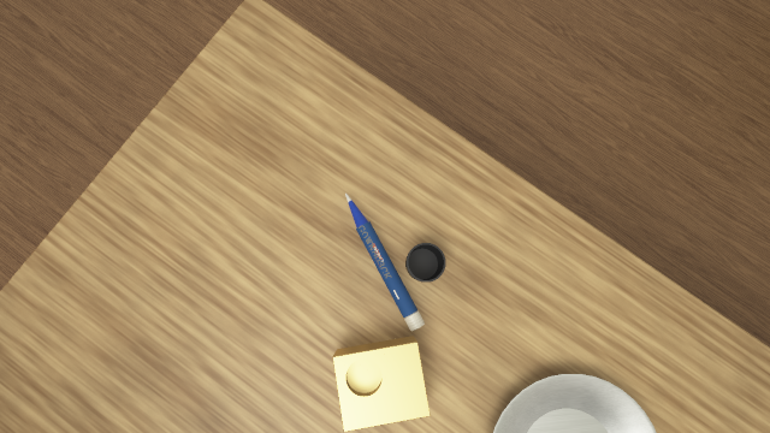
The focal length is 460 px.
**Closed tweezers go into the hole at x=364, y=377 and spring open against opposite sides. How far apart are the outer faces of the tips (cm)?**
3.1 cm.

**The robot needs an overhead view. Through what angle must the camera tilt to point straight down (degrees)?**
8°.

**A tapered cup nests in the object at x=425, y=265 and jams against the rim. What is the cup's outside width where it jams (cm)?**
3.3 cm.

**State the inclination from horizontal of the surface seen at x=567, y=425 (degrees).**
0°.

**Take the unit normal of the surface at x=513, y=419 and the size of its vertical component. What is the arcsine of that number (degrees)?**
62°.

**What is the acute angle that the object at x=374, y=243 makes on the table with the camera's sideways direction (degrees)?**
62°.

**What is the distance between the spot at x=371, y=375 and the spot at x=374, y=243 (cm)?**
12.0 cm.

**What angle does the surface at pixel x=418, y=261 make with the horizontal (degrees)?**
0°.

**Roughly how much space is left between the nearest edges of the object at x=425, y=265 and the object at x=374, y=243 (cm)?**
0.9 cm.

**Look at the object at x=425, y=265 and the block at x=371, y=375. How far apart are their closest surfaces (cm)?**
5.2 cm.

